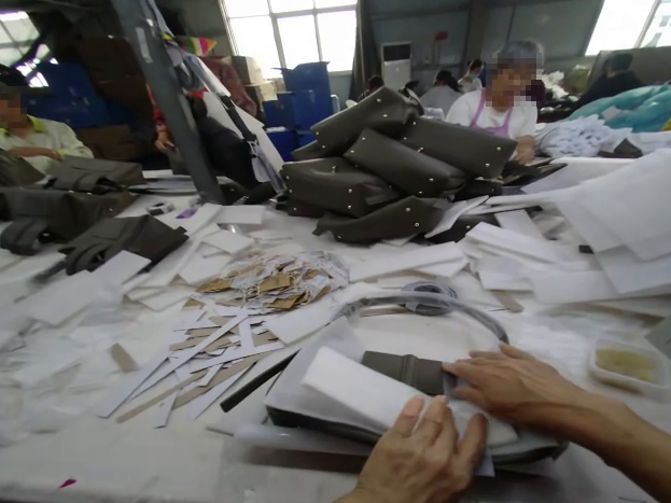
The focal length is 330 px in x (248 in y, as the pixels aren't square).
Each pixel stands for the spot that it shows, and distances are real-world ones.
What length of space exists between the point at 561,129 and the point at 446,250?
1231 millimetres

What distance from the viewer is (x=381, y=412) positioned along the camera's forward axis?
0.975ft

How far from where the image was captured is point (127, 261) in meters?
0.731

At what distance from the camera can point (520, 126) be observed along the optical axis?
1.489 metres

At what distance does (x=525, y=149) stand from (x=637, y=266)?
122.5 centimetres

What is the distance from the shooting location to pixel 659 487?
186mm

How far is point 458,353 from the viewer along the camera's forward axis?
429mm

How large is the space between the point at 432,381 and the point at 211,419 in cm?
28.6

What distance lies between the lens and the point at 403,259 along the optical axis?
69.6 cm

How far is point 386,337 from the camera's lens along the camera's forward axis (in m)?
0.473

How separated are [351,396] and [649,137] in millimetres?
1247

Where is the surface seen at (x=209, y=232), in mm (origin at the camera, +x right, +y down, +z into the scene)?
(-322, -60, 888)

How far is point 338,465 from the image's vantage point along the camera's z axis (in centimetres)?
32.3

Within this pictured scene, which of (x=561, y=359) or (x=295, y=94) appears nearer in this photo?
(x=561, y=359)

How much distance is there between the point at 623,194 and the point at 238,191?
3.078ft

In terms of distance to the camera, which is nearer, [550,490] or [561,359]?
[550,490]

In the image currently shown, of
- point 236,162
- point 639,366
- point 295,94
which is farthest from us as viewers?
point 295,94

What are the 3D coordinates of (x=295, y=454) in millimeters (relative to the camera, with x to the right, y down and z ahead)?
(-44, 297, 335)

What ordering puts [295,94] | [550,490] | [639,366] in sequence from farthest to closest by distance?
[295,94], [639,366], [550,490]

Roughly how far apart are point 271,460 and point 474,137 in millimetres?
882

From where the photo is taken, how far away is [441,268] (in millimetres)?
643

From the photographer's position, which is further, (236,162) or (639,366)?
(236,162)

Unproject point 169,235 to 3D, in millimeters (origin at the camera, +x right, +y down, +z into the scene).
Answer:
(-388, -45, 813)
